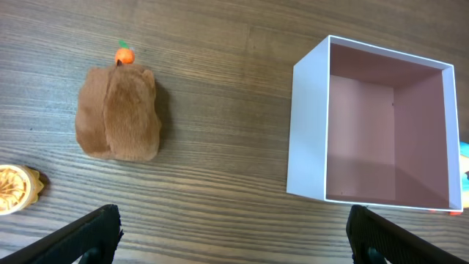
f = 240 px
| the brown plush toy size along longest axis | 4.0 in |
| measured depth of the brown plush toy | 8.6 in |
